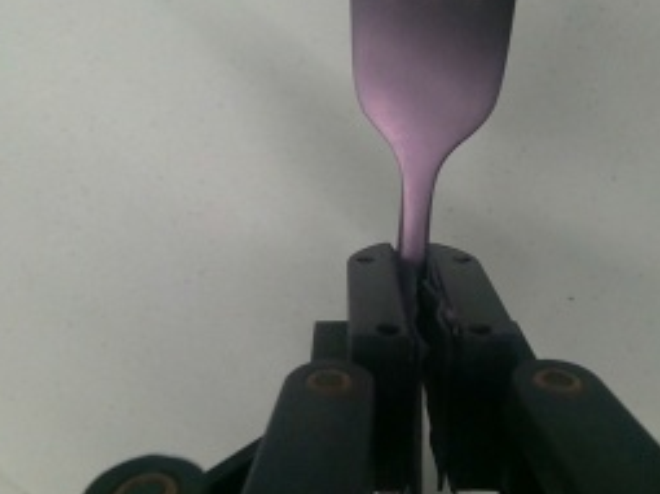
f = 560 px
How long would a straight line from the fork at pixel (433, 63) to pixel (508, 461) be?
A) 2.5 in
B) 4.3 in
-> A) 2.5 in
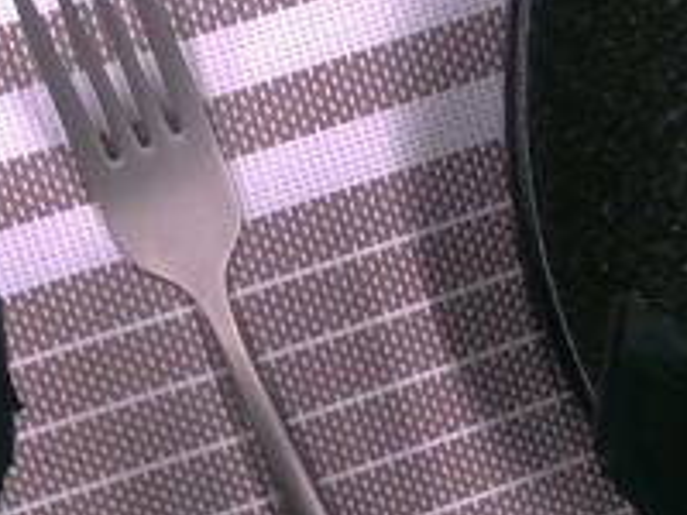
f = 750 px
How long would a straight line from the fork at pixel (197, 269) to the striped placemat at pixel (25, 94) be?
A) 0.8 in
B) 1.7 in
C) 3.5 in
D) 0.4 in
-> B) 1.7 in
